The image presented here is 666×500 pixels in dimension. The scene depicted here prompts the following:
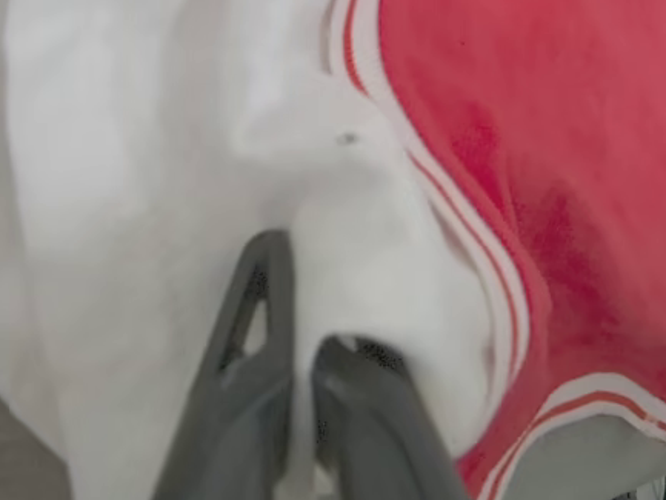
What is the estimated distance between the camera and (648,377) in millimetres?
270

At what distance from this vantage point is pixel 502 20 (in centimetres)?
17.0

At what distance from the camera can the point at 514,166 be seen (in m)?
0.180

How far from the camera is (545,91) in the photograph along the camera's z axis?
0.190 metres

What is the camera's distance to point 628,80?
9.05 inches
